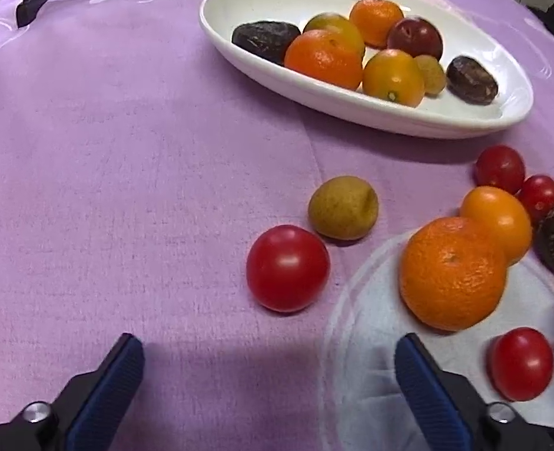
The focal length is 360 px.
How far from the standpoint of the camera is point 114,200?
6.18 inches

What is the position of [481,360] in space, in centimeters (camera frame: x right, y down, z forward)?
(8.6, 5.5, 12.7)

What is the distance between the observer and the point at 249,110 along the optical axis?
20.1cm

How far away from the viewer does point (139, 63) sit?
0.23 m

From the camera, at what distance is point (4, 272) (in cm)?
12.9

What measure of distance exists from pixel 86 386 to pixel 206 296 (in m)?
0.06

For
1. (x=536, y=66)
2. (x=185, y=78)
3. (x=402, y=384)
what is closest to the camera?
(x=402, y=384)

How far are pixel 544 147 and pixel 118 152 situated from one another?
29.8cm

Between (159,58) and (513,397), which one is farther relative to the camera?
(159,58)

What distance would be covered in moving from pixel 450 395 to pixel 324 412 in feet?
0.17

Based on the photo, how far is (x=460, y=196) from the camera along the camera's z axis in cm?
17.9

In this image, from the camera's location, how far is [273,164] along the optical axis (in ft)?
0.58

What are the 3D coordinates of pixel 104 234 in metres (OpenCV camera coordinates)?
(-0.075, 0.003, 0.146)

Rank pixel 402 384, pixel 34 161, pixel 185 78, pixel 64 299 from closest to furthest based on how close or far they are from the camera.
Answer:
pixel 402 384
pixel 64 299
pixel 34 161
pixel 185 78

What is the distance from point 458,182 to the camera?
18.5 cm

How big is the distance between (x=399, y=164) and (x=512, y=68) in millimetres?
169

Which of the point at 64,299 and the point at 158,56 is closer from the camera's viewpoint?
the point at 64,299

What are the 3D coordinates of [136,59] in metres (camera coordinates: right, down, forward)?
(-0.100, -0.122, 0.229)

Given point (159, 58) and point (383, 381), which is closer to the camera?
point (383, 381)

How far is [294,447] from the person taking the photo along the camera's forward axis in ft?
0.35

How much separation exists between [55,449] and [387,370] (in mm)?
112

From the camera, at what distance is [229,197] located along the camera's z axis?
16.3cm

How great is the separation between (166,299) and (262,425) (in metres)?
0.06
